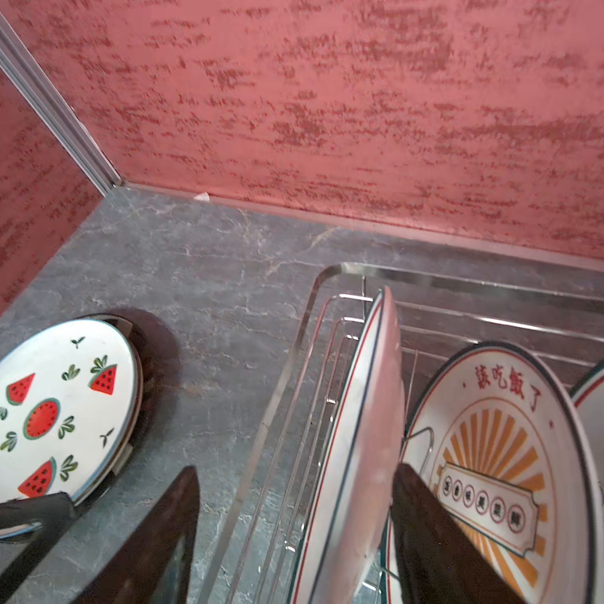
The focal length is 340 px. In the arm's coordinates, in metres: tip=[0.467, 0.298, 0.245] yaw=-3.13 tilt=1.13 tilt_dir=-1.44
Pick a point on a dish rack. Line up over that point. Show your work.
Dish rack: pixel (281, 476)
Where the gripper would land: (306, 502)
Gap right in the image ≈ -0.061 m
Gap up in the image ≈ 0.046 m
Image right, in the arm's axes = (cos(yaw), sin(yaw)) = (cos(-3.13), sin(-3.13)) = (-1.000, -0.012)
Image up, in the arm's axes = (-sin(yaw), cos(yaw)) = (0.012, -1.000)
Move = gap right · image right + gap up · image up = -0.061 · (-1.000, -0.012) + 0.046 · (0.012, -1.000) = (0.062, -0.045) m
Target = tip + move = (0.467, 0.298) + (0.062, -0.045) = (0.529, 0.253) m
Length of the move = √(0.062² + (-0.045)²) = 0.077 m
Lined up to begin with (within 0.02 m)? 0.077 ≥ 0.02, so no
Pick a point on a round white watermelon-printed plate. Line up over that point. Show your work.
Round white watermelon-printed plate: pixel (42, 424)
Where the gripper would land: (306, 502)
Gap right in the image ≈ -0.311 m
Gap up in the image ≈ 0.100 m
Image right, in the arm's axes = (cos(yaw), sin(yaw)) = (cos(-3.13), sin(-3.13)) = (-1.000, -0.012)
Image up, in the arm's axes = (-sin(yaw), cos(yaw)) = (0.012, -1.000)
Move = gap right · image right + gap up · image up = -0.311 · (-1.000, -0.012) + 0.100 · (0.012, -1.000) = (0.312, -0.096) m
Target = tip + move = (0.467, 0.298) + (0.312, -0.096) = (0.779, 0.202) m
Length of the move = √(0.312² + (-0.096)²) = 0.326 m
Lined up to begin with (within 0.02 m)? 0.326 ≥ 0.02, so no
